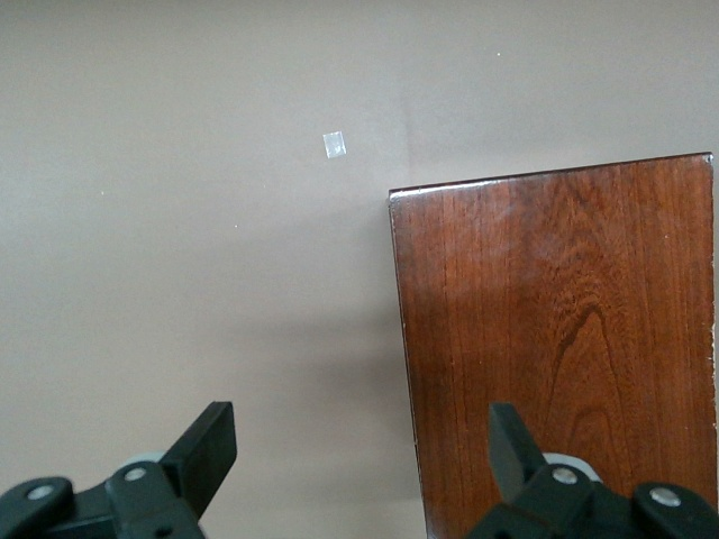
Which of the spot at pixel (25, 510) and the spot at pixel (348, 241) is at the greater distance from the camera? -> The spot at pixel (348, 241) is the more distant one.
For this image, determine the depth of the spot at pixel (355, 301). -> 581 mm.
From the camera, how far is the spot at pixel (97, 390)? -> Maybe 614 mm.
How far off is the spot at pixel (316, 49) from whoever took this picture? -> It's 542 mm away.
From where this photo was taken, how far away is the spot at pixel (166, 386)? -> Roughly 609 mm.
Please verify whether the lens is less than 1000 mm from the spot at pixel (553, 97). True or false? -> True.
